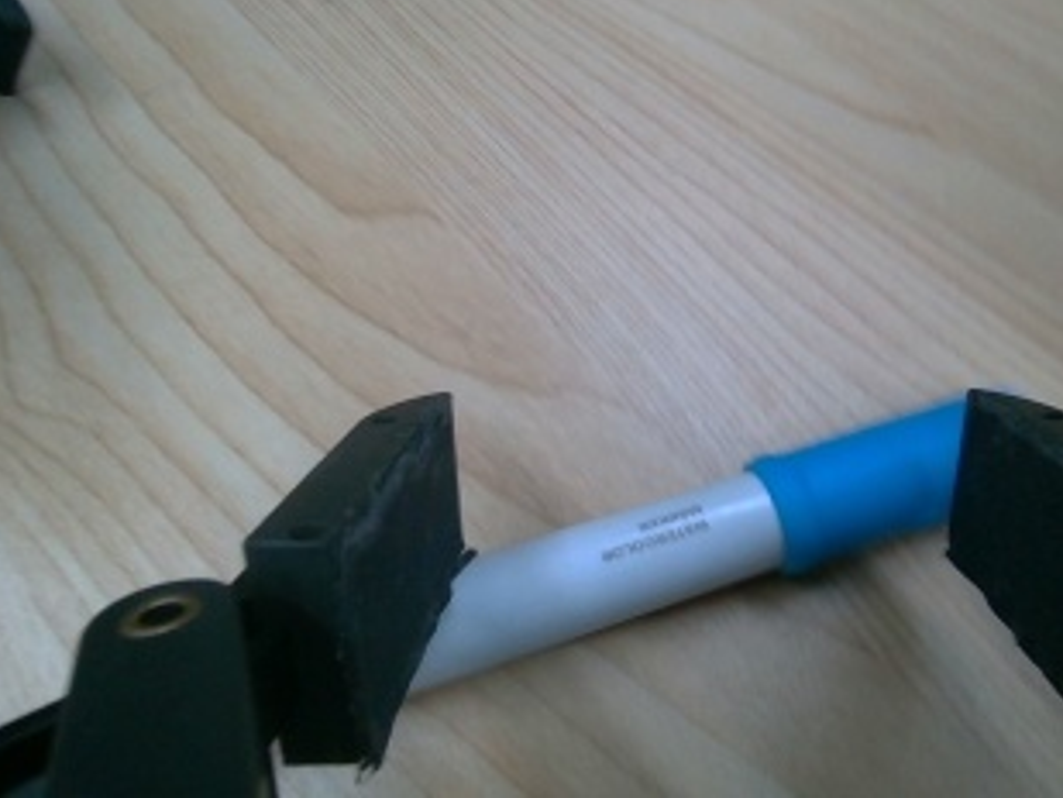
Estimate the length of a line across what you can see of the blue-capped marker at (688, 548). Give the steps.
Actual span ≈ 1.3 cm
Edge pixels: (673, 499), (702, 591)
Apparent span = √((702 − 673)² + (591 − 499)²) = 96 px
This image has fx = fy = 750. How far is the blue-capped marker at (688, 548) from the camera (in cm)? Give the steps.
Depth = focal length × actual span / apparent span = 750 × 1.3 / 96 = 10.2 cm
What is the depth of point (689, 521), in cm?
10.6
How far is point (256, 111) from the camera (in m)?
0.157
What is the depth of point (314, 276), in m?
0.137
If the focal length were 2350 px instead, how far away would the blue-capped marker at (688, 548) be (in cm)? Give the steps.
Depth = focal length × actual span / apparent span = 2350 × 1.3 / 96 = 31.8 cm
